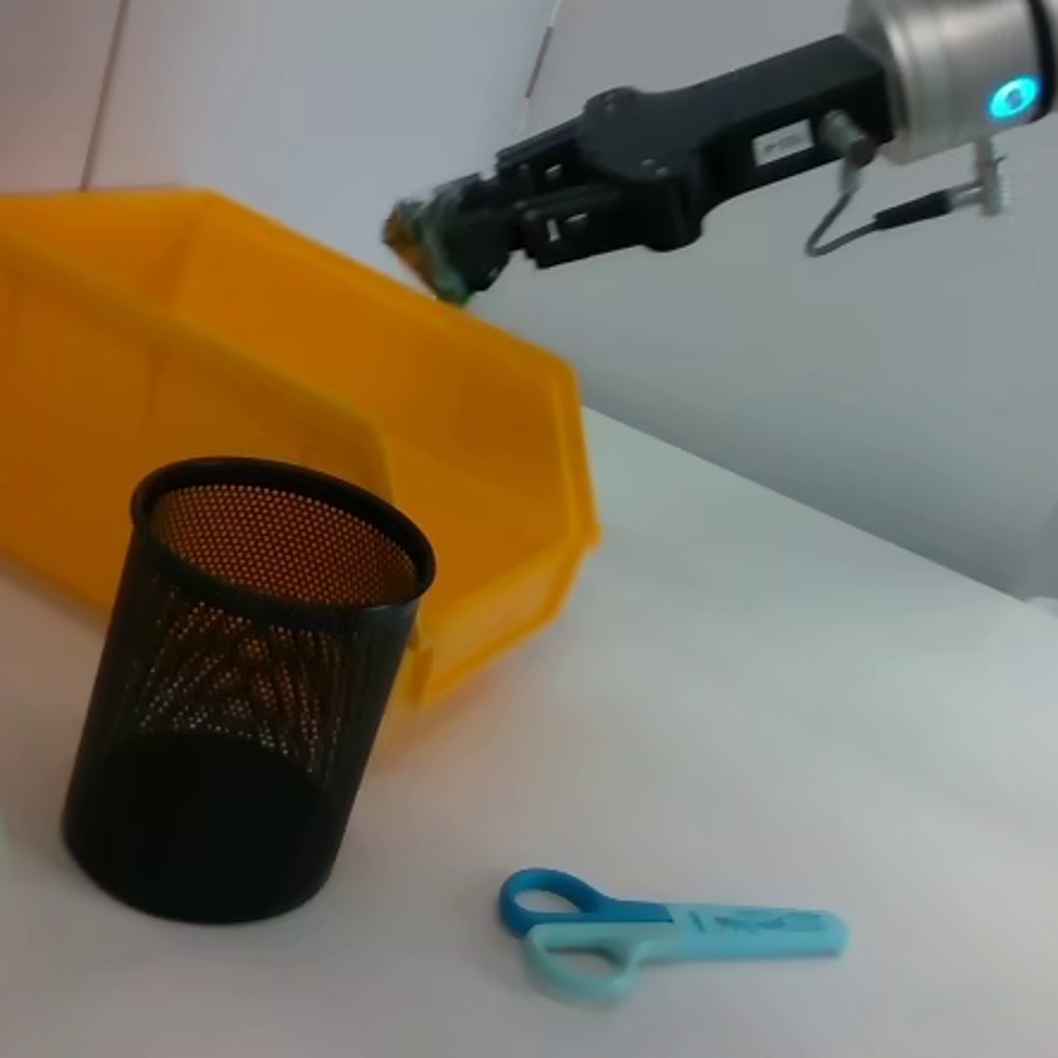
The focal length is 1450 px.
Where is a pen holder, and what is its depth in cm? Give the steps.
Position in the image: (315, 556)
Edges: (199, 920), (298, 468)
Apparent size = √((298 − 199)² + (920 − 468)²) = 463 px
True size ≈ 12.8 cm
Distance = focal length × true size ÷ apparent size = 1450 × 12.8 ÷ 463 = 40.1 cm
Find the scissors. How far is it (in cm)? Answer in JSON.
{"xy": [627, 932], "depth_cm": 43.6}
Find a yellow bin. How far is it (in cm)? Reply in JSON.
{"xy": [141, 332], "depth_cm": 46.4}
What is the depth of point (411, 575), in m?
0.410
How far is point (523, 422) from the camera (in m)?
0.557
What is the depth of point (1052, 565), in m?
2.331
